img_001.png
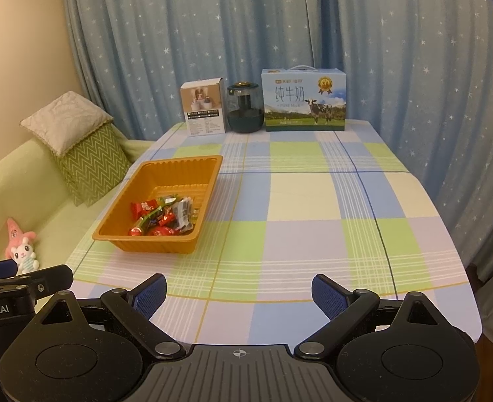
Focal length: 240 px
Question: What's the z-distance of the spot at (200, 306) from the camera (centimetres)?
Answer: The camera is 33.9 cm from the spot at (200, 306).

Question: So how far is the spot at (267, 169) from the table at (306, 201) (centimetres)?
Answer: Looks like 15.4 cm.

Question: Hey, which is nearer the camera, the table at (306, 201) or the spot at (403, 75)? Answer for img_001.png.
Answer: The table at (306, 201) sits closer.

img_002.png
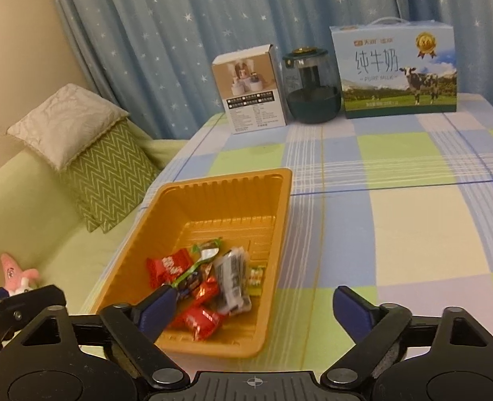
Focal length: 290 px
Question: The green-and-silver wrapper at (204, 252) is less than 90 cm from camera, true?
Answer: Yes.

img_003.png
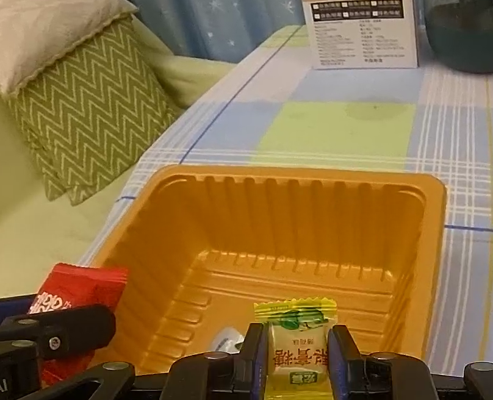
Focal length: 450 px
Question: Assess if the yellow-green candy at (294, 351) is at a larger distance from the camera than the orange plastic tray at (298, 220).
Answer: No.

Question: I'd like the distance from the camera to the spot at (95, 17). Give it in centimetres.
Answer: It's 107.6 cm away.

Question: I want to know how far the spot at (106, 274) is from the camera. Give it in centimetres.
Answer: Maybe 20.1 cm.

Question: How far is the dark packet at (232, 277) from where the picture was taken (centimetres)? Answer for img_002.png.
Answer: About 32.7 cm.

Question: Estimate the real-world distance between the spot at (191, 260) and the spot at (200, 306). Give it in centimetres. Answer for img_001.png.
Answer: Around 9.3 cm.

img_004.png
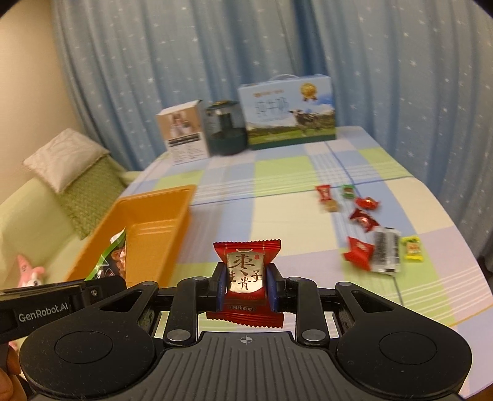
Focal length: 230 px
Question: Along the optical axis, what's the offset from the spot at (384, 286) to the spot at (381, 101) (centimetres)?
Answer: 41.3 cm farther.

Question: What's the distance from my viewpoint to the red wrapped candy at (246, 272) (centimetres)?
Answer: About 13.4 cm from the camera.

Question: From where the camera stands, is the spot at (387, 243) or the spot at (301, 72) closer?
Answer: Should be the spot at (387, 243).

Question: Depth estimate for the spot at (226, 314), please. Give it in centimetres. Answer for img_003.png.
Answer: The depth is 31.4 cm.

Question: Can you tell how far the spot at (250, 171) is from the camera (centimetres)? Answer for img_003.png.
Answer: Approximately 32.0 cm.

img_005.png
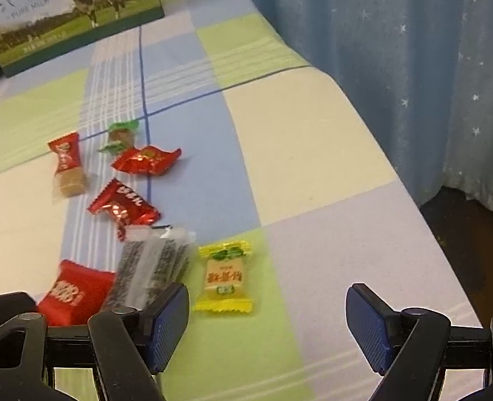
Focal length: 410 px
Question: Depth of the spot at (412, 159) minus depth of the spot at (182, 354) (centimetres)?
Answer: Around 79.0 cm deeper.

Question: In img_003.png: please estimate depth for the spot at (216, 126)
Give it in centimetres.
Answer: Approximately 51.3 cm.

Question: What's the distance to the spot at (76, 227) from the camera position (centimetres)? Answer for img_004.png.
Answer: It's about 111.1 cm away.

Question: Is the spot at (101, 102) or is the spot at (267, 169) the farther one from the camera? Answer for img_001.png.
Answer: It would be the spot at (101, 102).

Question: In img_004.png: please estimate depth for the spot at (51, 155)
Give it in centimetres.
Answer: Roughly 95.1 cm from the viewpoint.

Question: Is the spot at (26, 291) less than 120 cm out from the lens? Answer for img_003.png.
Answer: Yes.

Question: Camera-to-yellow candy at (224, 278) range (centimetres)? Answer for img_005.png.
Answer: The camera is 23.4 cm from the yellow candy at (224, 278).

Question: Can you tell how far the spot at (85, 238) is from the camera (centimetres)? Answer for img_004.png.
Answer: The depth is 111.8 cm.

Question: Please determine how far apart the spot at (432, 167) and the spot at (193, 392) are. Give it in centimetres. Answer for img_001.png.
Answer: 121.5 cm

